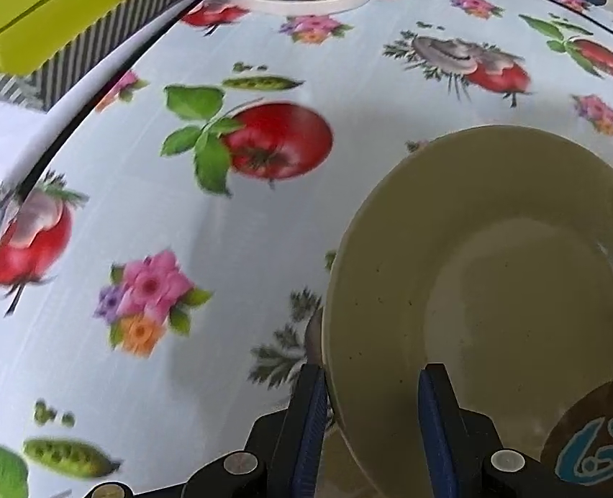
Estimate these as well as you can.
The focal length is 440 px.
Q1. Could you estimate how far the surface at (16, 318) is from the camera in metres?
A1. 0.202

Q2. Could you estimate how far the surface at (21, 406) is from the camera in metres?
A2. 0.178

Q3. Could you estimate how far the surface at (504, 177) is from the camera in metres?
A3. 0.147

